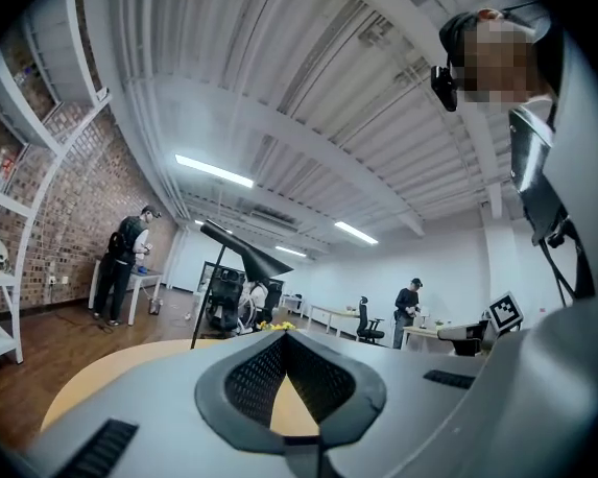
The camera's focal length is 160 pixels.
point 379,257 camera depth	4.00 m
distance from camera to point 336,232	4.09 m
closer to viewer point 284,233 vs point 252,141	point 252,141
